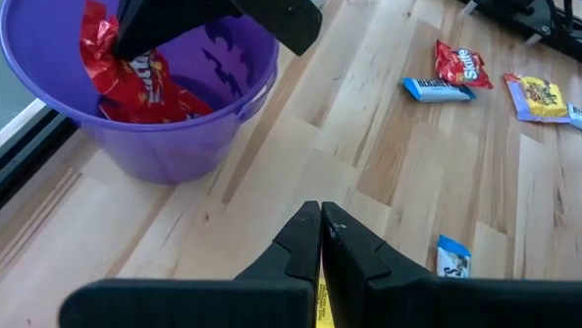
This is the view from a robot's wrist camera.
<question>Along the viewing direction, how far away is the point at 381,269?</question>
<answer>Approximately 6.1 centimeters.</answer>
<question>i need the depth for the point at 195,11</question>
<answer>18.2 centimeters.</answer>
<question>Is the point at 290,101 less than 80 centimeters out from the lens?</question>
<answer>yes</answer>
